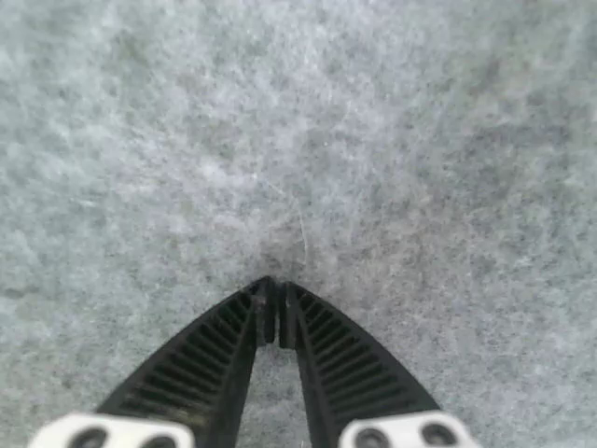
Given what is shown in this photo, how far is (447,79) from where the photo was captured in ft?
0.352

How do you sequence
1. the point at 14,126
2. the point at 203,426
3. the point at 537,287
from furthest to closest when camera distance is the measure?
the point at 537,287
the point at 14,126
the point at 203,426

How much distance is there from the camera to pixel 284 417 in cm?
12.8

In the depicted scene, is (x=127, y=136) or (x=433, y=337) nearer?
(x=127, y=136)

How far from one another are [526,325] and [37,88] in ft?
0.485

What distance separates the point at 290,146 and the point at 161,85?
0.112 ft

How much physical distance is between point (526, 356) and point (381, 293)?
0.173 feet

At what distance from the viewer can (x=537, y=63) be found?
0.354ft

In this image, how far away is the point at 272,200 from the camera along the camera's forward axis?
0.365 ft

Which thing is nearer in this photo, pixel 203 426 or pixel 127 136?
pixel 203 426

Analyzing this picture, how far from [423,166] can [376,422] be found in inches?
2.60

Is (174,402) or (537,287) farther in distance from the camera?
(537,287)

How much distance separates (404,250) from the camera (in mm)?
118

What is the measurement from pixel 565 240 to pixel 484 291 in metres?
0.027

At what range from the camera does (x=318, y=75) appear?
4.13 inches

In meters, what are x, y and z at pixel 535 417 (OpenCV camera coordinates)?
(0.076, 0.064, 0.139)

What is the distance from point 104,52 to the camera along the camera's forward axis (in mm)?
99

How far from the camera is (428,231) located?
0.118m

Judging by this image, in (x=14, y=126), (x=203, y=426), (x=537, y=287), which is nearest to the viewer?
(x=203, y=426)

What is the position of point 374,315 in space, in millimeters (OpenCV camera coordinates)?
(20, 27, 123)

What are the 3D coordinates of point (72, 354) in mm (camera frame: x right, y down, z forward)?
(-66, 36, 118)

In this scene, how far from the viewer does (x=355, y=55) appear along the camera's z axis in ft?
0.343

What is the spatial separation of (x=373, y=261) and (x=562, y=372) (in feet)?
0.246
